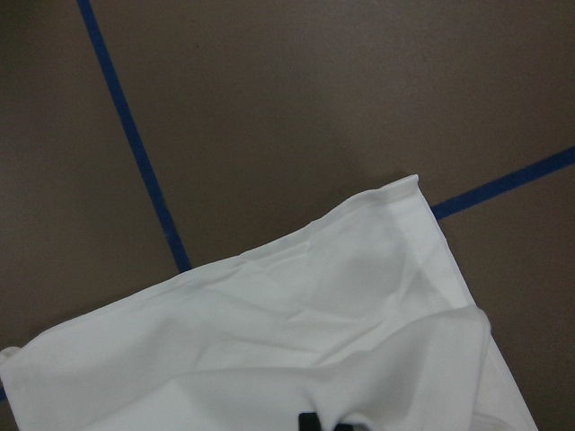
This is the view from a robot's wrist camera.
Distance, pixel [442, 72] to pixel [87, 294] (cm)? Tell me briefly. Approximately 30.1cm.
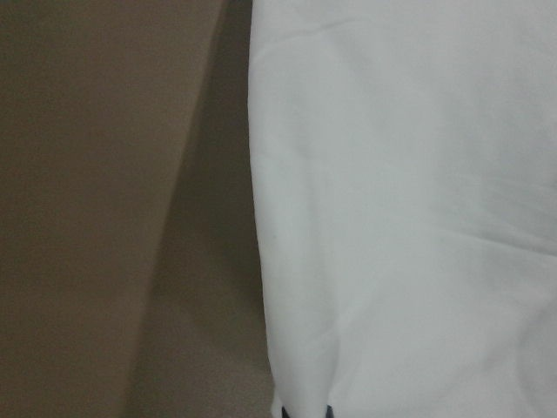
Distance, pixel [190, 77] to pixel [88, 38] (cm)? Tell me briefly. Approximately 5.0cm.
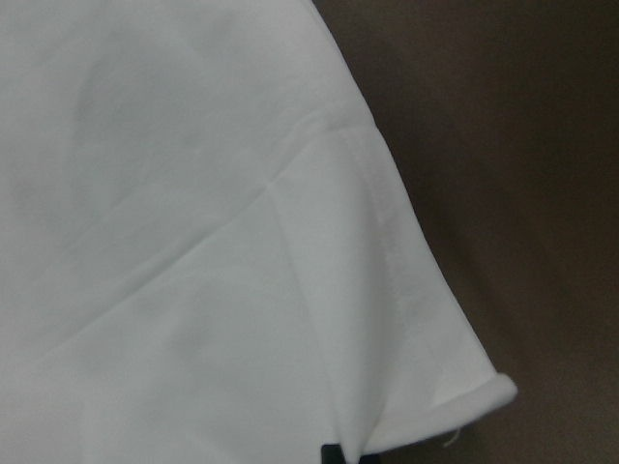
Distance, pixel [311, 379] to pixel [334, 73] (cm)? Tell me briefly. Approximately 12.8cm.
